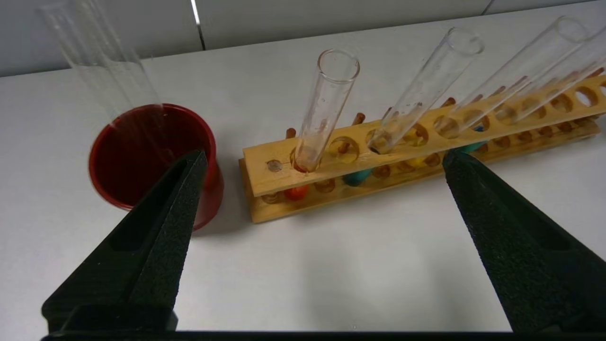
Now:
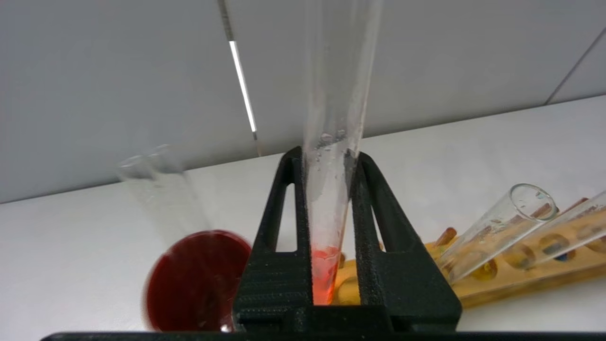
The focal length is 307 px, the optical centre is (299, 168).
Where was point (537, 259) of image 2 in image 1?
[459, 129]
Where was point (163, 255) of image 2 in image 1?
[108, 126]
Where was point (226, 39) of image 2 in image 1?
out of view
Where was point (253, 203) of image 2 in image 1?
[200, 96]
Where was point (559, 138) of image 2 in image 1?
[489, 47]
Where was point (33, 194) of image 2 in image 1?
out of view
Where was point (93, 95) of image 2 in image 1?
out of view
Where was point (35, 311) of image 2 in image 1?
out of view
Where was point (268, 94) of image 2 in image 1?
out of view
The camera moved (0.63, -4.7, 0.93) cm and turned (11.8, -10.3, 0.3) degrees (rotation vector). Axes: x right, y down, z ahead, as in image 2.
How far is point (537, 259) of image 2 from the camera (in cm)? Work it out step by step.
In image 1: (459, 129)
Lens distortion: small
Corrected for the turn = (459, 129) rotated by (-11.8, 10.3, -0.3) degrees = (536, 191)
Shift in y = 191 - 259 = -68 px
Pixels from centre = 191 - 168 = 23 px
Depth = (focal length * move down - pixels from centre * move ahead) / shift = (307 * (-4.7) - 23 * 0.93) / (-68) = (-1442.9 - 21.39) / (-68) = -1464.29 / (-68) = 21.5 cm
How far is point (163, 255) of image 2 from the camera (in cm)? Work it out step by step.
In image 1: (108, 126)
Lens distortion: small
Corrected for the turn = (108, 126) rotated by (-11.8, 10.3, -0.3) degrees = (178, 191)
Shift in y = 191 - 255 = -64 px
Pixels from centre = 191 - 168 = 23 px
Depth = (focal length * move down - pixels from centre * move ahead) / shift = (307 * (-4.7) - 23 * 0.93) / (-64) = (-1442.9 - 21.39) / (-64) = -1464.29 / (-64) = 22.9 cm
